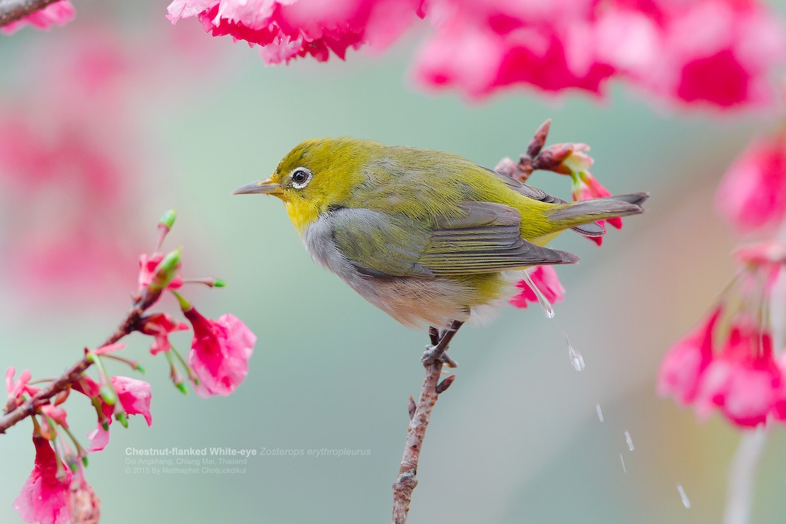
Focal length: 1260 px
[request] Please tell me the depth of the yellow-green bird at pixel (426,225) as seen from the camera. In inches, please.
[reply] 12.5 in, roughly.
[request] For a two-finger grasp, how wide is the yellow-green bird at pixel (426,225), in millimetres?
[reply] Looks like 44 mm.
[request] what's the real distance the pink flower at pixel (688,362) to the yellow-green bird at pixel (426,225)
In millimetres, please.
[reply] My estimate is 72 mm.
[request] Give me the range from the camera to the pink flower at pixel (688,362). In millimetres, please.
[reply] I'd estimate 300 mm.
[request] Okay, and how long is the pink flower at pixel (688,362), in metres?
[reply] Roughly 0.024 m at its longest.
